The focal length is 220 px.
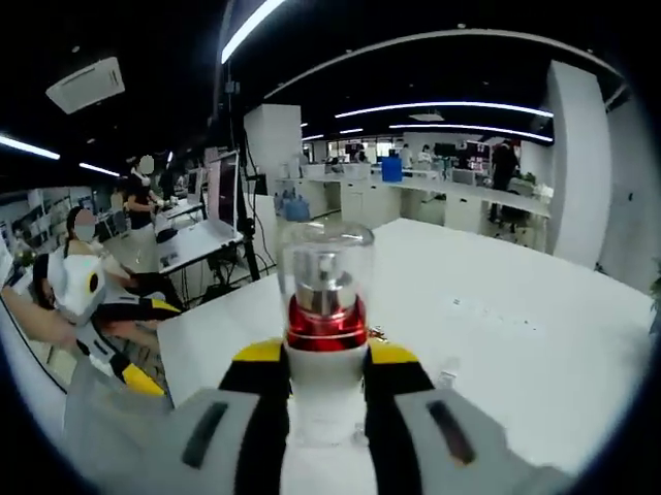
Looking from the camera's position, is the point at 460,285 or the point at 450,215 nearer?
the point at 460,285

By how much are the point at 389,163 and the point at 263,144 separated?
8.948 feet

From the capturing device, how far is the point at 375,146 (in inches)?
198.01

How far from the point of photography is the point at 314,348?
0.281ft

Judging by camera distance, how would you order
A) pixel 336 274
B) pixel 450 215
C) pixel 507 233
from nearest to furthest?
pixel 336 274, pixel 450 215, pixel 507 233

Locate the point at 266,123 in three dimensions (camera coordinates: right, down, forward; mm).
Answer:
(-1308, -2613, 3946)

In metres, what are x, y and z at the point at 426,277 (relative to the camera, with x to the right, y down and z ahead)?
(0.275, 0.090, 0.566)

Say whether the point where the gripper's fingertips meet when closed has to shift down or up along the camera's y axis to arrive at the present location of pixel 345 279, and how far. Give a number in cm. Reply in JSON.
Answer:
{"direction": "up", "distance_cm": 4.2}

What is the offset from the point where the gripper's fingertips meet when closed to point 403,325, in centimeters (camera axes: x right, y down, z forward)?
(14.3, 10.9, 28.1)

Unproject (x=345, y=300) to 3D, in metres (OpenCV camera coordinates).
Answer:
(0.007, 0.022, 0.086)

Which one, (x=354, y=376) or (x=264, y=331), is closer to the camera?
(x=354, y=376)

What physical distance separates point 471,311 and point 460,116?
5791 millimetres

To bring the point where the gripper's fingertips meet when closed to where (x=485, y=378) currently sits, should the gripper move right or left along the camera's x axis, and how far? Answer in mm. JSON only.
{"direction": "right", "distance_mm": 255}

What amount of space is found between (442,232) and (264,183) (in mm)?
3993

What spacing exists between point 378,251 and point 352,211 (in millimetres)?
2299

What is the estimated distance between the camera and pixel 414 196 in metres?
2.98

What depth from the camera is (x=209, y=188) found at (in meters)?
0.74

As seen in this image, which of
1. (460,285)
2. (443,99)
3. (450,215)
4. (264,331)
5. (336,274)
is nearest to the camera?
(336,274)

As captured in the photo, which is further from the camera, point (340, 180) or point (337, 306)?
point (340, 180)

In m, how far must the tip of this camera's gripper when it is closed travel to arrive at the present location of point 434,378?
0.27

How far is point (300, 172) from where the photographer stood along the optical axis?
151.16 inches

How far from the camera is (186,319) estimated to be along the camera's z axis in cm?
44.1

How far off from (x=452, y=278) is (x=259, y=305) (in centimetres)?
53.0

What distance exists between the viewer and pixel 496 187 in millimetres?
2579

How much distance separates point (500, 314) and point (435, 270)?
25.3 cm

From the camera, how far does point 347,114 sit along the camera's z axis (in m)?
4.75

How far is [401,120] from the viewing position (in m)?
4.72
